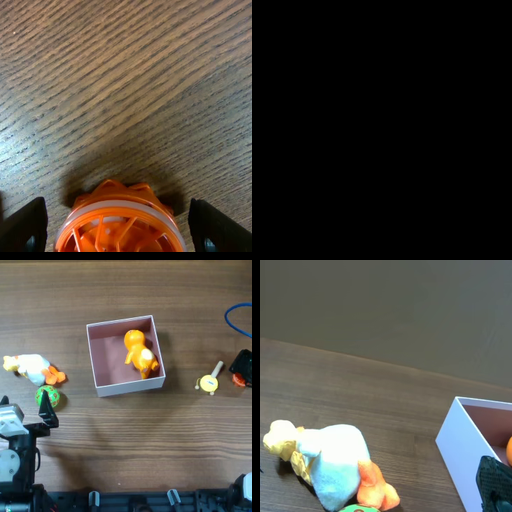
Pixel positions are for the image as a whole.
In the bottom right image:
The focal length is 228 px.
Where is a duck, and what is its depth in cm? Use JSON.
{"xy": [330, 467], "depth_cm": 23.5}
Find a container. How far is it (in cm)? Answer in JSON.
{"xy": [464, 457], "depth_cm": 29.7}
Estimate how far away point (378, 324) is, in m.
0.58
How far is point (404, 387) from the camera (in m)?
0.53
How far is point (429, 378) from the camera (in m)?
0.60
